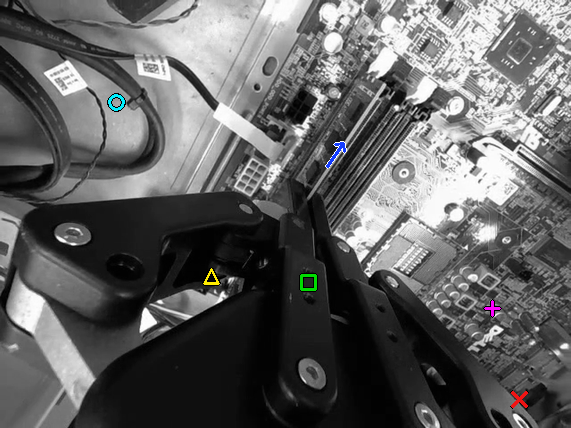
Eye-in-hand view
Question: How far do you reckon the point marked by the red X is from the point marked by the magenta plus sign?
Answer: approx. 7.6cm

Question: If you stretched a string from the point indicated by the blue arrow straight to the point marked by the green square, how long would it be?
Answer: approx. 9.6cm

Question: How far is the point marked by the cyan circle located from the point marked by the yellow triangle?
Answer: approx. 12.7cm

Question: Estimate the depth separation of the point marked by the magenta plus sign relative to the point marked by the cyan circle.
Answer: approx. 3.4cm

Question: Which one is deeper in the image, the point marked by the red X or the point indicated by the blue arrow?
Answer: the point marked by the red X

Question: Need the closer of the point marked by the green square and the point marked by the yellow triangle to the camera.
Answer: the point marked by the green square

